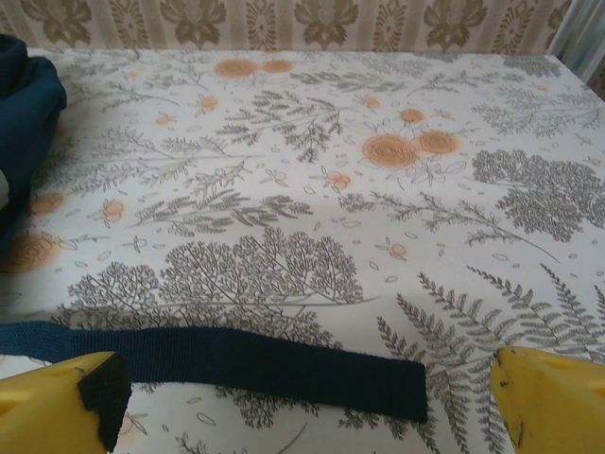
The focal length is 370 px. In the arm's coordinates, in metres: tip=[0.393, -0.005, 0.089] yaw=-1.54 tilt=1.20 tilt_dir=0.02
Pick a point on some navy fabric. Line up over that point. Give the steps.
Navy fabric: at (32, 92)
Where the gripper would land: (305, 442)
Offset right in the image ≈ -0.168 m
Offset up in the image ≈ 0.182 m
Image right, in the arm's axes = (cos(yaw), sin(yaw)) = (cos(-1.54), sin(-1.54)) = (0.031, -1.000)
Image up, in the arm's axes = (-sin(yaw), cos(yaw)) = (1.000, 0.031)
Move = offset right * image right + offset up * image up = -0.168 * (0.031, -1.000) + 0.182 * (1.000, 0.031) = (0.177, 0.174) m
Goal = tip + move = (0.393, -0.005) + (0.177, 0.174) = (0.570, 0.169) m
Length of the move = sqrt(0.177^2 + 0.174^2) = 0.248 m
Lined up before moving (within 0.02 m)? 0.248 >= 0.02, so no
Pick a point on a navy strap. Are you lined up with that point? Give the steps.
Navy strap: at (223, 357)
Where the gripper would land: (305, 442)
Offset right in the image ≈ -0.035 m
Offset up in the image ≈ 0.031 m
Image right, in the arm's axes = (cos(yaw), sin(yaw)) = (cos(-1.54), sin(-1.54)) = (0.031, -1.000)
Image up, in the arm's axes = (-sin(yaw), cos(yaw)) = (1.000, 0.031)
Move = offset right * image right + offset up * image up = -0.035 * (0.031, -1.000) + 0.031 * (1.000, 0.031) = (0.030, 0.036) m
Goal = tip + move = (0.393, -0.005) + (0.030, 0.036) = (0.423, 0.031) m
Length of the move = sqrt(0.030^2 + 0.036^2) = 0.047 m
Lined up (within 0.02 m)? 0.047 >= 0.02, so no
